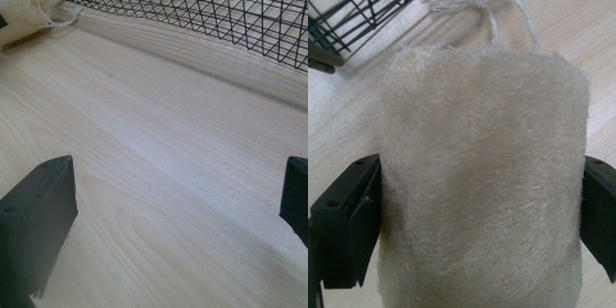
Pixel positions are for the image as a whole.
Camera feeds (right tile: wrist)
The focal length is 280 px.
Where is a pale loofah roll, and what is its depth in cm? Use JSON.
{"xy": [484, 173], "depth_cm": 7.1}
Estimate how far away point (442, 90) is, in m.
0.070
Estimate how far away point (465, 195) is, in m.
0.072
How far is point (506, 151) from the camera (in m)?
0.070
